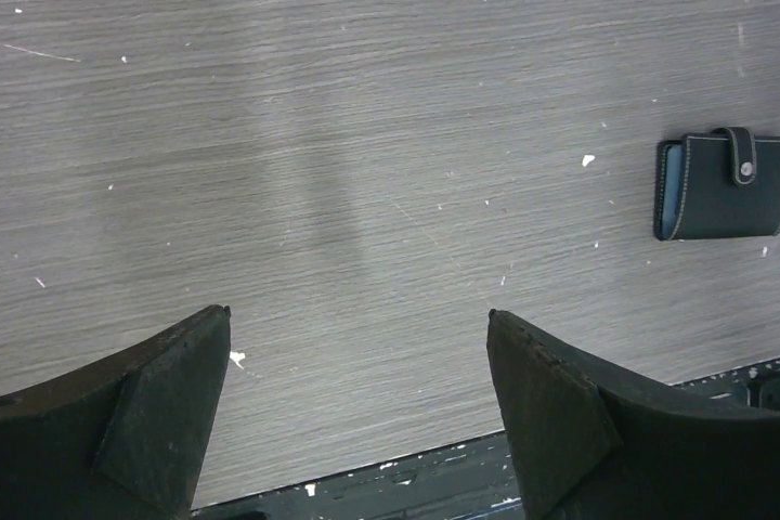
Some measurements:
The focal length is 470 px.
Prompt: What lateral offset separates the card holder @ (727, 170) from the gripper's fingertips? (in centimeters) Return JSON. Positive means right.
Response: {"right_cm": 26.8}

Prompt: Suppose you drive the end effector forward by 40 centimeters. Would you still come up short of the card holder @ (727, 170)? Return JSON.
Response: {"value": false}

